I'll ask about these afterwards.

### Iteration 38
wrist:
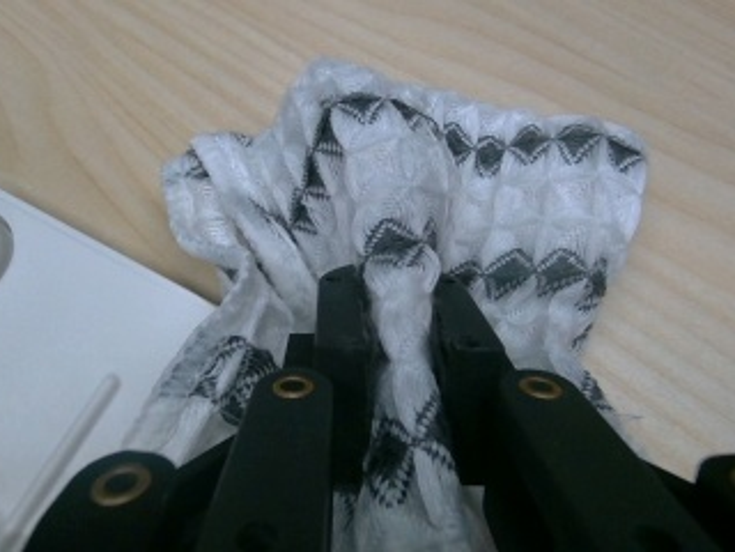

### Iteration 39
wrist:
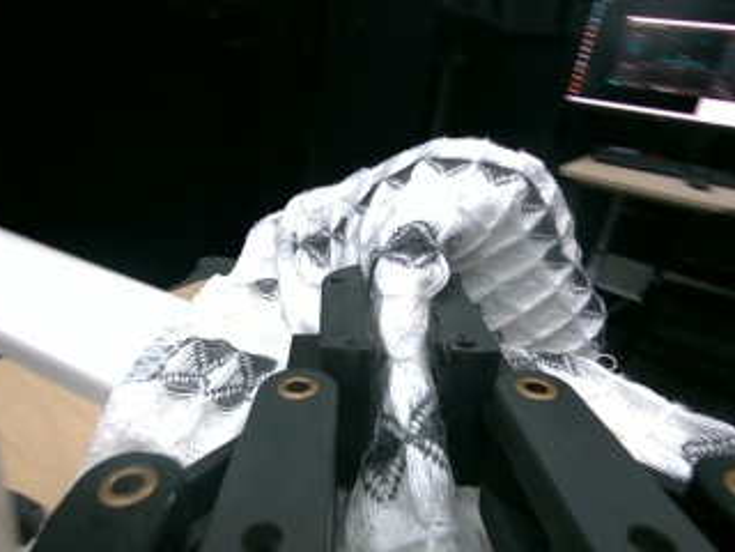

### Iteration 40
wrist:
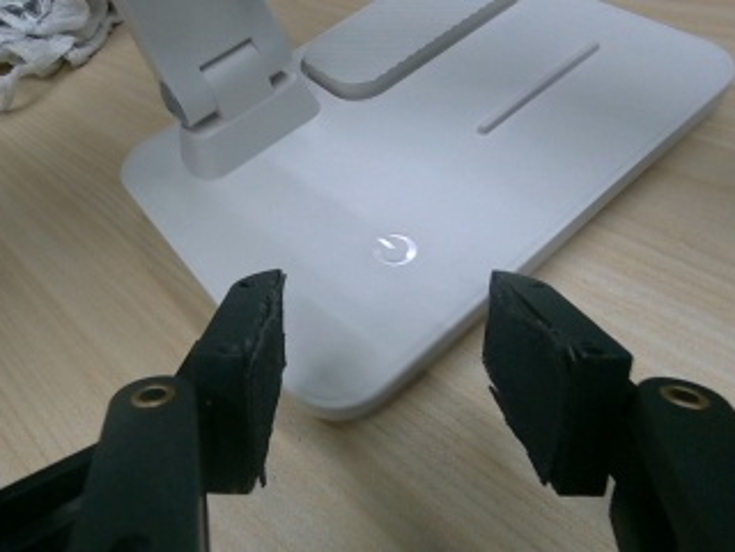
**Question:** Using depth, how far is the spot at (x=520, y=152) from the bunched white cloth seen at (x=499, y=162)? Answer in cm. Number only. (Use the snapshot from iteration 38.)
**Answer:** 0.5

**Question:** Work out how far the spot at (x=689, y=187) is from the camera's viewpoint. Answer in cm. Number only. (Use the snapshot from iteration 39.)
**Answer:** 154.0

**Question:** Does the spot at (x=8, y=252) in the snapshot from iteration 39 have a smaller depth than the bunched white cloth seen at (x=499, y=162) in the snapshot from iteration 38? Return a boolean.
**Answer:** false

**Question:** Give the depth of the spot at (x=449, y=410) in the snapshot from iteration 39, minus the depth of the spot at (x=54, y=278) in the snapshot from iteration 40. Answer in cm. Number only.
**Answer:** -8.2

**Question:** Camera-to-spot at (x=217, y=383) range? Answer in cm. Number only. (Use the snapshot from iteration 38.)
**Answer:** 8.9

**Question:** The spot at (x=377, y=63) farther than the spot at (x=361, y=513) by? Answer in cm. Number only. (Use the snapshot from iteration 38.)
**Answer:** 7.7

